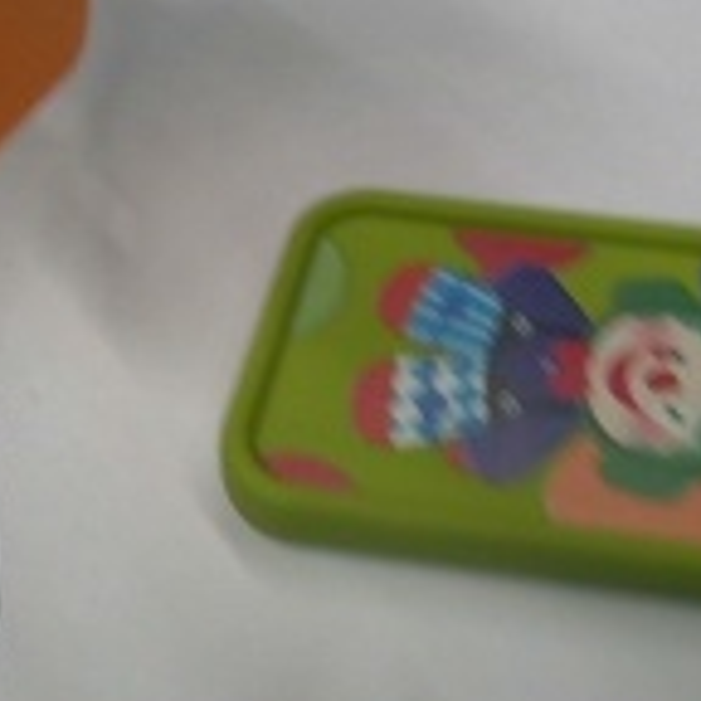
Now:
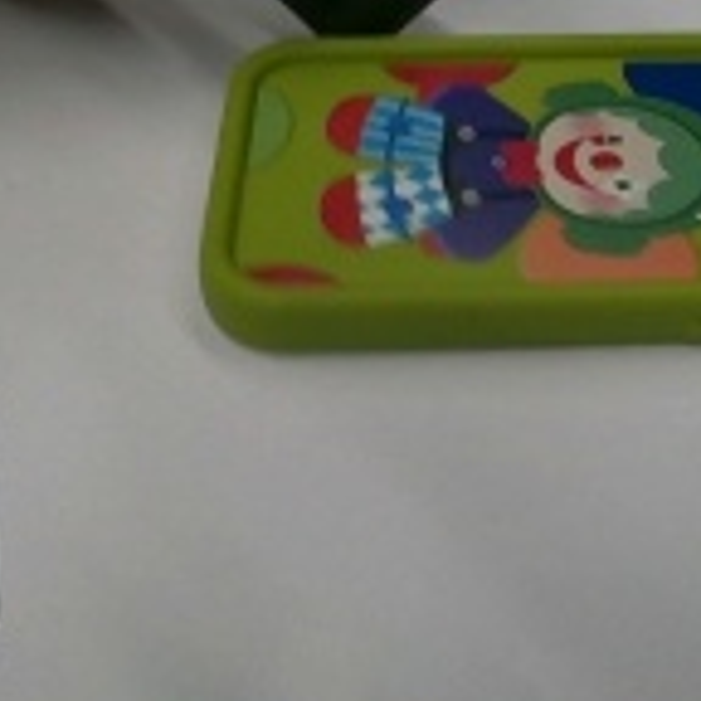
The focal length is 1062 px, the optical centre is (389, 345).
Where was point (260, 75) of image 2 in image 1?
[324, 225]
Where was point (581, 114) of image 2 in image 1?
[645, 318]
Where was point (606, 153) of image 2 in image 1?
[663, 371]
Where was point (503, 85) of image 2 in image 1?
[571, 270]
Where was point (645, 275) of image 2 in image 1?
[691, 533]
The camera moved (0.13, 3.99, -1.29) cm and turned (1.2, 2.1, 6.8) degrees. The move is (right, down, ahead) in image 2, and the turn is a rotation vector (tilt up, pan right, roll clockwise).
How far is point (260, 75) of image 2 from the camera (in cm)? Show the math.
Match in image 1: (324, 225)
Lens distortion: small
With the camera's turn undone = (324, 225) rotated by (-1.2, -2.1, -6.8) degrees = (273, 258)
Parallax in y = 258 - 75 = 183 px
Pixels from centre = 258 - 345 = -87 px
Depth = (focal length * move down - pixels from centre * move ahead) / parallax = (1062 * 3.99 - (-87) * (-1.29)) / 183 = (4237.38 - 112.23) / 183 = 4125.15 / 183 = 22.5 cm
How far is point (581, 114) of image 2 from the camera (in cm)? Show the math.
Match in image 1: (645, 318)
Lens distortion: small
With the camera's turn undone = (645, 318) rotated by (-1.2, -2.1, -6.8) degrees = (600, 313)
Parallax in y = 313 - 114 = 199 px
Pixels from centre = 313 - 345 = -32 px
Depth = (focal length * move down - pixels from centre * move ahead) / parallax = (1062 * 3.99 - (-32) * (-1.29)) / 199 = (4237.38 - 41.28) / 199 = 4196.1 / 199 = 21.1 cm
